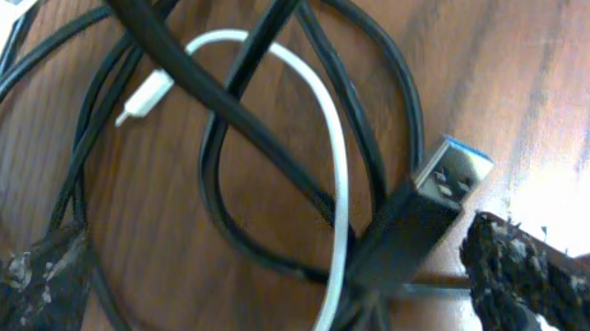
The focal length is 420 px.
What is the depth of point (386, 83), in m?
0.132
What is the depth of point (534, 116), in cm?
12.1
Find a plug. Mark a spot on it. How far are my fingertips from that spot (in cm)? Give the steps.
Where the fingertips would meet: pixel (269, 264), depth ≈ 9.5 cm
Plug: pixel (417, 217), depth ≈ 10.0 cm
Forward = object depth - fingertip depth = 10.0 - 9.5 = 0.5 cm
Right of the fingertips ≈ 3.6 cm
Down from the fingertips ≈ -0.9 cm
Total distance = √(forward² + right² + down²) = √(0.5² + 3.6² + (-0.9)²) = 3.7 cm
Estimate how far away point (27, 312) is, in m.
0.069
